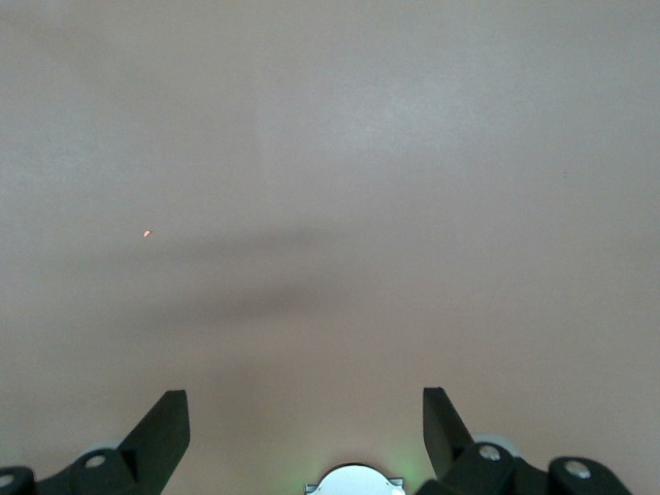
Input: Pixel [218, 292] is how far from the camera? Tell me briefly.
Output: In this image, the depth of pixel [218, 292] is roughly 67.5 centimetres.
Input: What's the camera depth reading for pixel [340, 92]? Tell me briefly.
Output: Pixel [340, 92] sits 60.3 centimetres from the camera.
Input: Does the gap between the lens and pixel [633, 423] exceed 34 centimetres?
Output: yes
